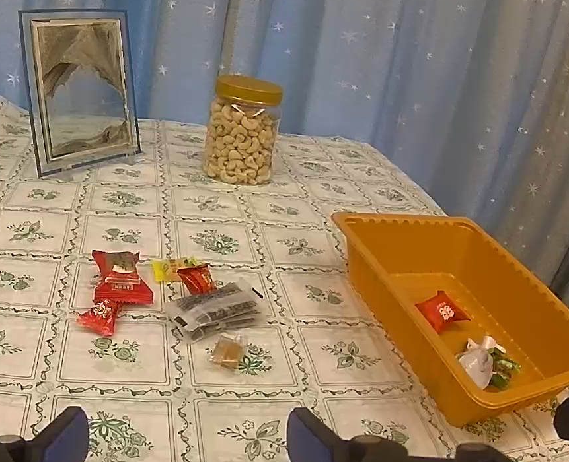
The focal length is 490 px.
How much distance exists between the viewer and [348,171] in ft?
2.72

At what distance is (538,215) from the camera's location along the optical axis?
135.4 centimetres

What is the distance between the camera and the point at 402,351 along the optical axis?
1.413 feet

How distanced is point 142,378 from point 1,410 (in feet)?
0.35

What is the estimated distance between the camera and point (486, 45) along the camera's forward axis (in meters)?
1.03

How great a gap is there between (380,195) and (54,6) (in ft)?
2.17

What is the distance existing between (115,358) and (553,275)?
1.43 m

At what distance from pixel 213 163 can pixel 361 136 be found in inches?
17.82

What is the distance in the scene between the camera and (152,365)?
35.7 centimetres

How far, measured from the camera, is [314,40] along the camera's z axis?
3.142ft

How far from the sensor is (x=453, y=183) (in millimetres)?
1175

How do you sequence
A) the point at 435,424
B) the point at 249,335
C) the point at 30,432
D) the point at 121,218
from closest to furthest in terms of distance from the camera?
the point at 30,432, the point at 435,424, the point at 249,335, the point at 121,218

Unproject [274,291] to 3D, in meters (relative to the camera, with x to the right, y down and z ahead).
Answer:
(-0.009, 0.059, 0.481)

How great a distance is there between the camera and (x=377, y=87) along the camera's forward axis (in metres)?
0.99

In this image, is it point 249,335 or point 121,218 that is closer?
point 249,335

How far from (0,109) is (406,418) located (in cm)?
81.5

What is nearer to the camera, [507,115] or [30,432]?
[30,432]

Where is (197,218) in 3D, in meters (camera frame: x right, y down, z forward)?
(-0.100, -0.015, 0.571)

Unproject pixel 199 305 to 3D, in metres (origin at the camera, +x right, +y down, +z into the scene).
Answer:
(-0.070, 0.062, 0.401)

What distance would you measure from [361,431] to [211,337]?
146 millimetres

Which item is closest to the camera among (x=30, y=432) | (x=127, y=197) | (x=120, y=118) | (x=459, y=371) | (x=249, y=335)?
(x=30, y=432)

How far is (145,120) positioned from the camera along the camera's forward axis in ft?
2.90

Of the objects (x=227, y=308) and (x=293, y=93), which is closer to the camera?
(x=227, y=308)
